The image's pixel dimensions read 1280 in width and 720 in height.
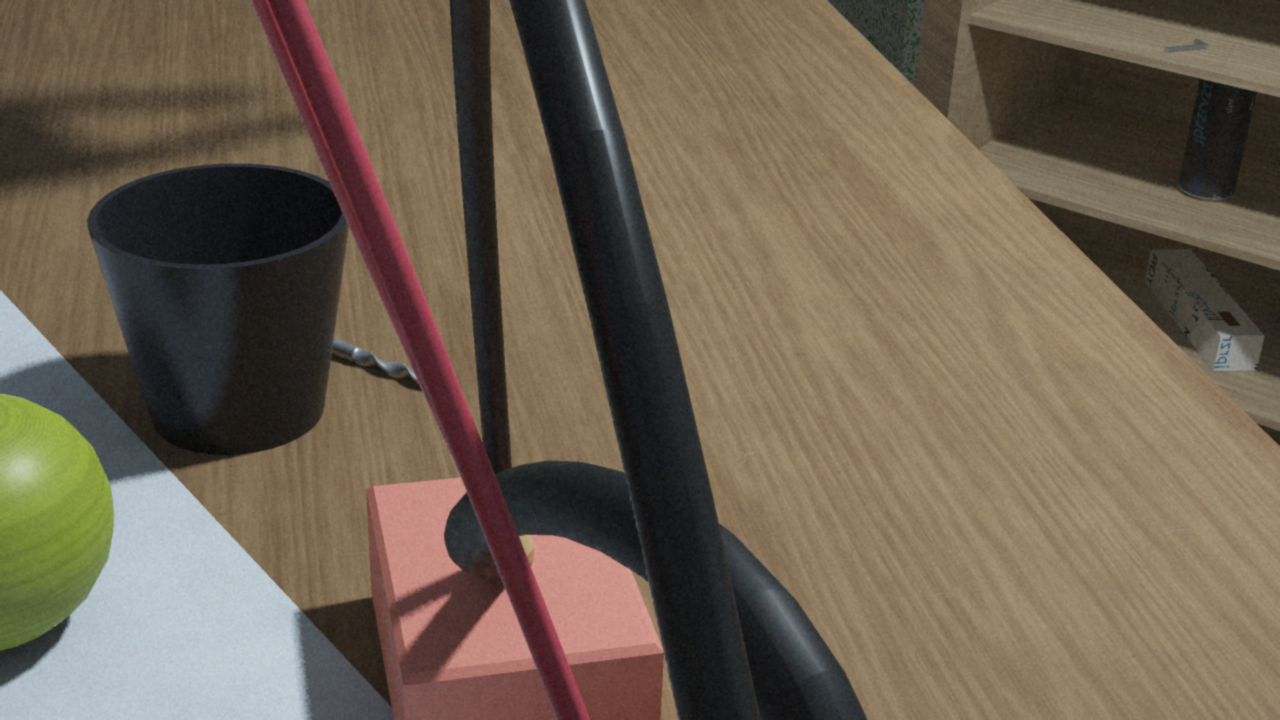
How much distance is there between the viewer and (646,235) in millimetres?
160

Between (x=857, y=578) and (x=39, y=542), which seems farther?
(x=857, y=578)

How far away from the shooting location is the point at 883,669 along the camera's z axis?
507 mm

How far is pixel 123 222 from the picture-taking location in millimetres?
600

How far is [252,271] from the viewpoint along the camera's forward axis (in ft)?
1.81

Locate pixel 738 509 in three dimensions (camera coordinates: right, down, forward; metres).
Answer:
(0.033, 0.050, 0.578)

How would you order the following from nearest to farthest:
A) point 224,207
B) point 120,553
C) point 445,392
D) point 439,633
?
point 445,392, point 439,633, point 120,553, point 224,207

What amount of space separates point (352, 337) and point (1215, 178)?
3.845 feet

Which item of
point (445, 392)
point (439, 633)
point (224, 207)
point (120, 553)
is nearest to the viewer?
point (445, 392)

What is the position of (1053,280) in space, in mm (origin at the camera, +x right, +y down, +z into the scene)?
(177, -34, 741)

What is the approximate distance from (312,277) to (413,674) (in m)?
0.18

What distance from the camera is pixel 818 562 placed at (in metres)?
0.55

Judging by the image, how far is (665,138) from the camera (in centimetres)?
87.0

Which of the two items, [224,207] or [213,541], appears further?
[224,207]

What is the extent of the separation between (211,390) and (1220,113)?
1.25 metres

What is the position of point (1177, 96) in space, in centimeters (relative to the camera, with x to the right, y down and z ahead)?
(56.7, -27.8, 182.4)

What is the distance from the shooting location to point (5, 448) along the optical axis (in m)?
0.47

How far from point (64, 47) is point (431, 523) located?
0.58 meters

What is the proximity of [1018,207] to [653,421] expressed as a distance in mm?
683

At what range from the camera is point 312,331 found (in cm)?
58.5

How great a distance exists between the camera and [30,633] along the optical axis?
0.48 m

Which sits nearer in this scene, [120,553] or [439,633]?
[439,633]

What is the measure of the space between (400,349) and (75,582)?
0.21 meters
